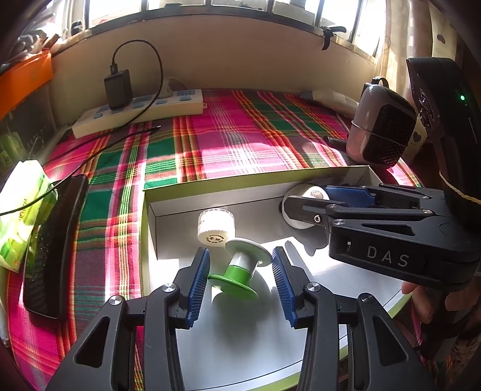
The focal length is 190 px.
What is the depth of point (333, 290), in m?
0.127
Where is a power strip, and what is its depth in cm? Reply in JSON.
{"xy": [188, 102], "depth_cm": 26.1}
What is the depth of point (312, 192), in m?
0.156
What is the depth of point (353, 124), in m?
0.217
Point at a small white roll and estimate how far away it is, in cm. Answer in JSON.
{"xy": [216, 227], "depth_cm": 12.3}
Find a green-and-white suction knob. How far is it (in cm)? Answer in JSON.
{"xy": [248, 254], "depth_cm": 11.0}
